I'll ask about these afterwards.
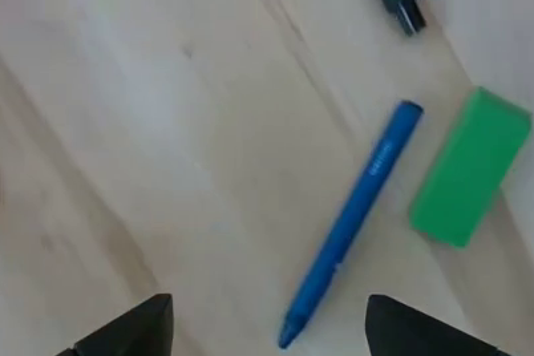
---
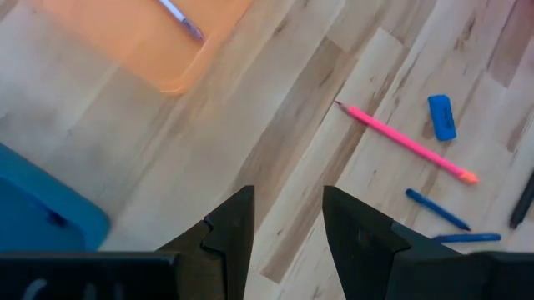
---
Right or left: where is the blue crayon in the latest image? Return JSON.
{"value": "right"}

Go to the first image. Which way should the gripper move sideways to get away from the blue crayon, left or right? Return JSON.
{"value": "left"}

